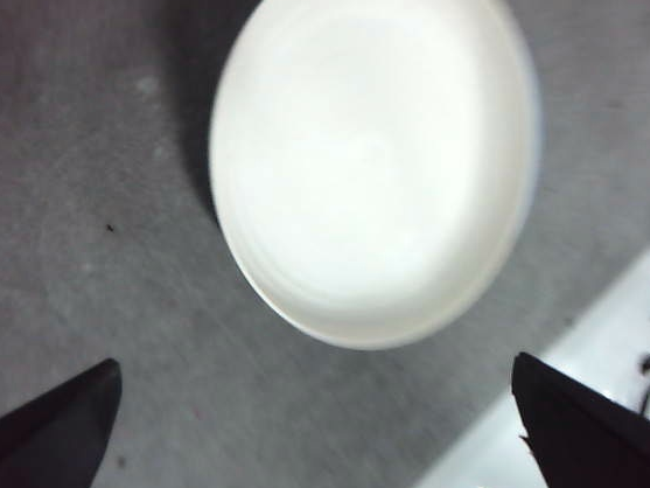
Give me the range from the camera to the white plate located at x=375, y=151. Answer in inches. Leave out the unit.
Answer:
11.7
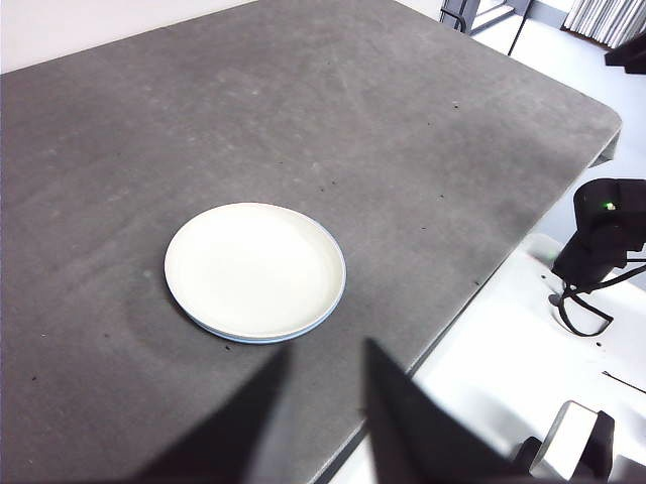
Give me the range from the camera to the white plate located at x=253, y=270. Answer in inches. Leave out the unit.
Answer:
21.5
